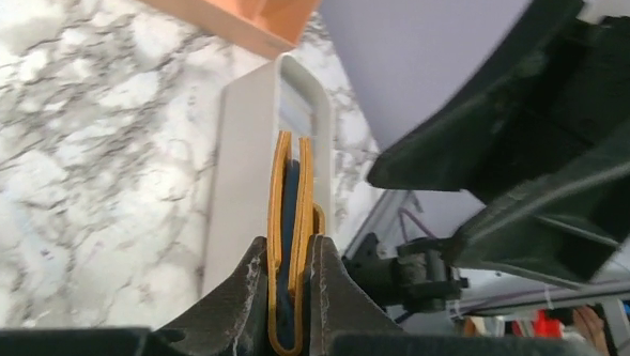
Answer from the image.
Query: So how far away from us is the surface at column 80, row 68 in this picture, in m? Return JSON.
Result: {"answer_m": 0.368}
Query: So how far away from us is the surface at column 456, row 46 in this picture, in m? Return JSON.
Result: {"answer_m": 0.740}
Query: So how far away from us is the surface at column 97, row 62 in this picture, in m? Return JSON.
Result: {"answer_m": 0.384}
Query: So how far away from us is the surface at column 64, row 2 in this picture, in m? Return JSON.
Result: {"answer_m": 0.373}
